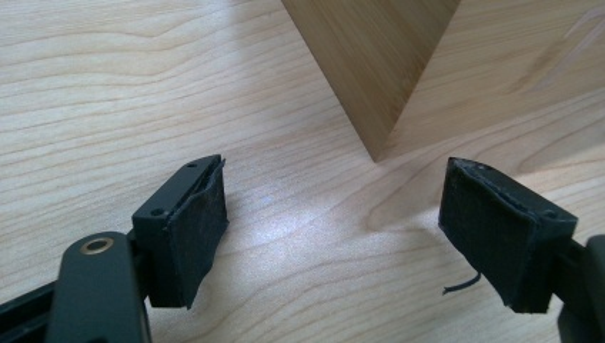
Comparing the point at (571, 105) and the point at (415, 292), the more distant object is the point at (571, 105).
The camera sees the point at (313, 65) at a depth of 14 centimeters.
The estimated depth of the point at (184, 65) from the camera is 14 centimeters.
